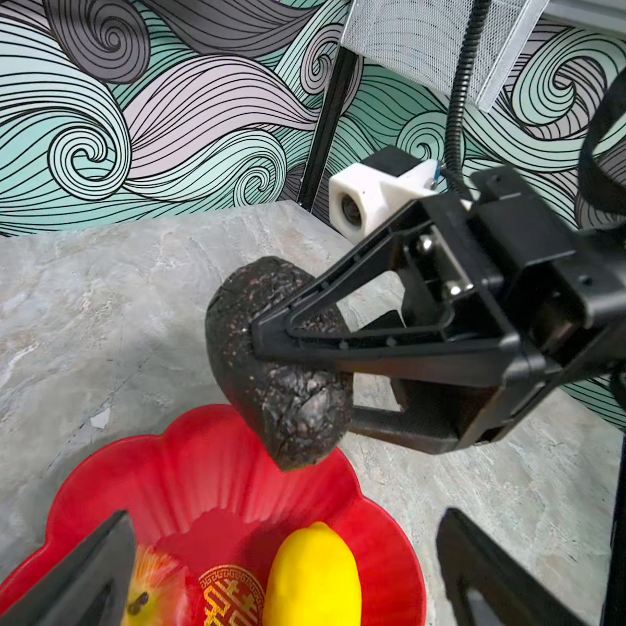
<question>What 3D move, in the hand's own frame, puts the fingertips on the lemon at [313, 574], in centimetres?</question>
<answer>It's 1.8 cm to the right, 13.7 cm down and 6.5 cm forward in the gripper's frame.</answer>
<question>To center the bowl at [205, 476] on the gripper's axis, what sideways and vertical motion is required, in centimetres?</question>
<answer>The alignment correction needed for the bowl at [205, 476] in the gripper's own frame is 6.3 cm to the left and 14.5 cm down.</answer>
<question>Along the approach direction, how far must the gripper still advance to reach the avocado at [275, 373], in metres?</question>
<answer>0.042 m or so.</answer>
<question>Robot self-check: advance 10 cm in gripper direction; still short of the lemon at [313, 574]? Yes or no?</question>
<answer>No.</answer>
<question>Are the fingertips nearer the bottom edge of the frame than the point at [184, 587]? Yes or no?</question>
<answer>No.</answer>
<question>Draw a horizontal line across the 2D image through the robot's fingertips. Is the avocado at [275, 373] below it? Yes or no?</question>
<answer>No.</answer>
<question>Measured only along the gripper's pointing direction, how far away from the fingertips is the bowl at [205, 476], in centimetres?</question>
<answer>Around 14.2 cm to go.</answer>
